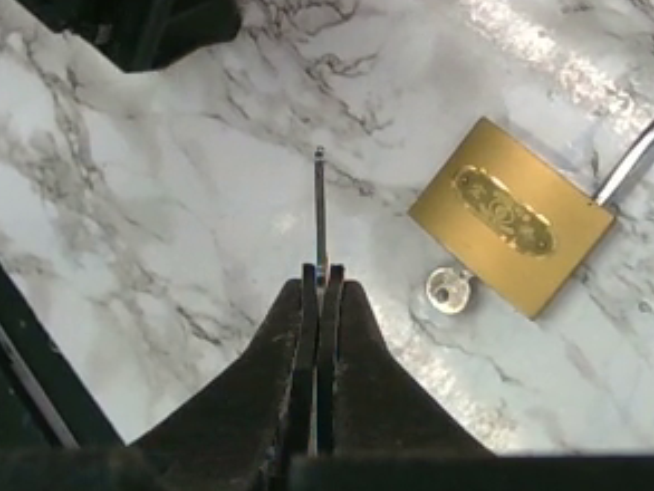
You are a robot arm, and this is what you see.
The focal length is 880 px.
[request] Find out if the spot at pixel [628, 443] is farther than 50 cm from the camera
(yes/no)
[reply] no
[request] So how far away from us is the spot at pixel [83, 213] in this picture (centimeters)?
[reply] The camera is separated from the spot at pixel [83, 213] by 45.7 cm.
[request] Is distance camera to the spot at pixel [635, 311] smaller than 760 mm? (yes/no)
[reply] yes
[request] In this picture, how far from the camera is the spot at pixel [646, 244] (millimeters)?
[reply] The estimated depth of the spot at pixel [646, 244] from the camera is 324 mm.
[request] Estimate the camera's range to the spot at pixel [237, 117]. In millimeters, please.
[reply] Relative to the camera, the spot at pixel [237, 117] sits at a depth of 417 mm.
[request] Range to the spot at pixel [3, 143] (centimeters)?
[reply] The estimated depth of the spot at pixel [3, 143] from the camera is 49.1 cm.
